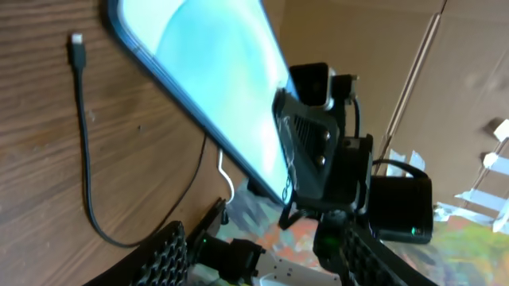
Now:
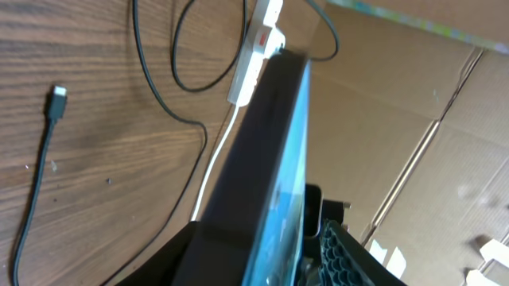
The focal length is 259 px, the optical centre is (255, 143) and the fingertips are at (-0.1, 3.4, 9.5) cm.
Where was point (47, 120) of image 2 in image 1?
[74, 70]
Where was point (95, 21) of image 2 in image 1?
out of view
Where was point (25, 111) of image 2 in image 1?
[54, 63]
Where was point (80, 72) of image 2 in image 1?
[87, 19]
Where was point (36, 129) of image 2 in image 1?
[68, 79]
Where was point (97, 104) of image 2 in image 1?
[111, 51]
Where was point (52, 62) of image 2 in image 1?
[60, 10]
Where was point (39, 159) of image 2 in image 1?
[79, 109]
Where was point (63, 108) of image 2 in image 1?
[84, 57]
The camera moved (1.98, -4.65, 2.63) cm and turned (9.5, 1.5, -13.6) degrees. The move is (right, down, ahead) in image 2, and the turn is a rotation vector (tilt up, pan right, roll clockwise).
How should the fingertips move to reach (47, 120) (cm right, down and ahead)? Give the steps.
Same point in image 1: (74, 70)
Lens distortion: small
Without the rotation = (74, 70) rotated by (-9.5, -1.5, 13.6) degrees = (89, 74)
Shift in y = 74 - 120 = -46 px
Pixels from centre = 74 - 143 = -69 px
Depth = (focal length × move down - pixels from centre × move ahead) / shift = (259 × (-4.65) - (-69) × 2.63) / (-46) = (-1204.35 - (-181.47)) / (-46) = -1022.88 / (-46) = 22.2 cm
Right of the camera ≈ -18.1 cm
Down from the camera ≈ -2.0 cm
Offset = (right, down, depth) - fingertips = (-18.1, -2.0, 22.2) - (-0.1, 3.4, 9.5) = (-18.0, -5.4, 12.7) cm
Between the fingers? no
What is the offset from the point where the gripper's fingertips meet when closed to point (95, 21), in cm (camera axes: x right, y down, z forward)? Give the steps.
Same point in image 1: out of view, so can't triangulate
Depth by eye ≈ 22.0 cm
Right of the camera ≈ -13.7 cm
Down from the camera ≈ -10.6 cm
Offset = (right, down, depth) - fingertips = (-13.7, -10.6, 22.0) - (-0.1, 3.4, 9.5) = (-13.6, -14.0, 12.5) cm
Between the fingers? no
